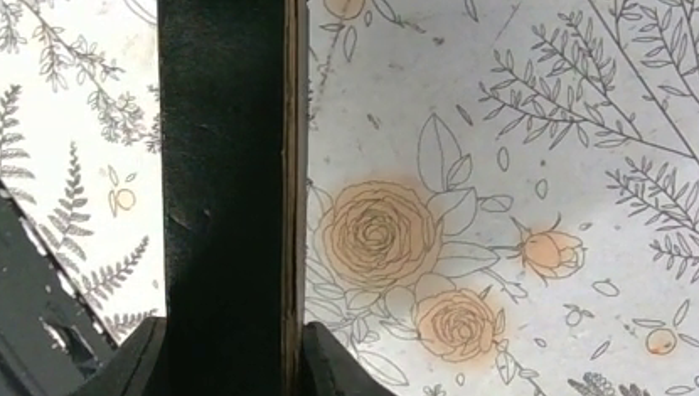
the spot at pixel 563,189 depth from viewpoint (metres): 0.24
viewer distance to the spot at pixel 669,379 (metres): 0.26
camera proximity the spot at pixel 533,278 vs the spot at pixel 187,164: spot at pixel 187,164
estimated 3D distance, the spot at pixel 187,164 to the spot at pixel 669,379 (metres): 0.20
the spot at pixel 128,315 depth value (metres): 0.27
